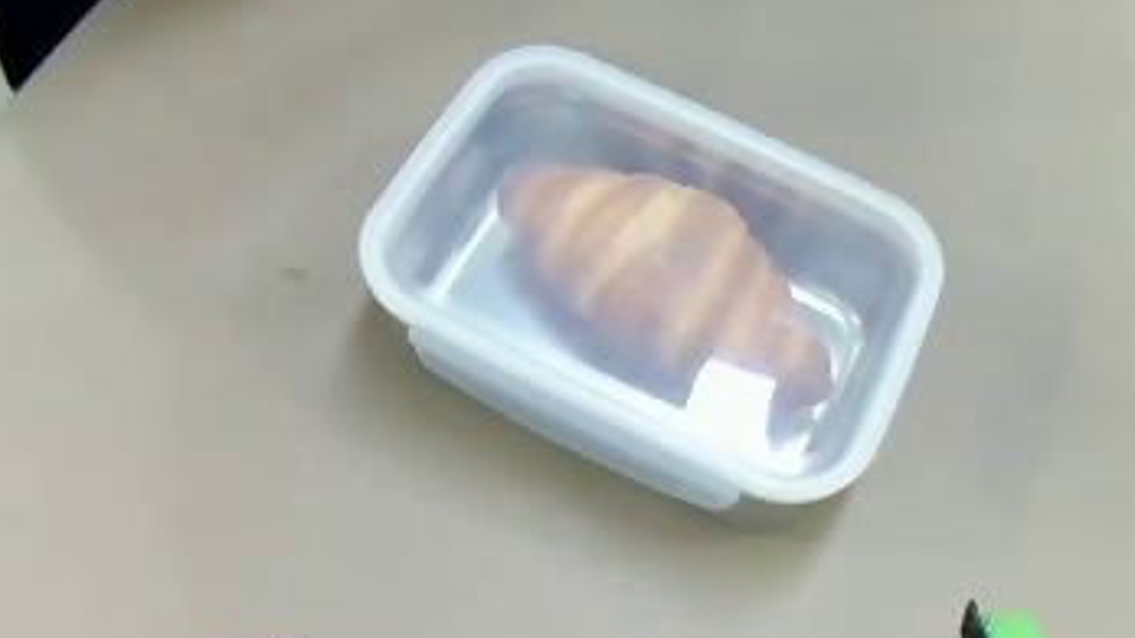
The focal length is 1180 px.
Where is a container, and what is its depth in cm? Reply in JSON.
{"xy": [538, 286], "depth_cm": 47.3}
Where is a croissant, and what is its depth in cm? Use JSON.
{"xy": [655, 263], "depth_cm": 47.4}
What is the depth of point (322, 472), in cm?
42.5
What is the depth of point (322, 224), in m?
0.47
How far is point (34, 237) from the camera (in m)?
0.45
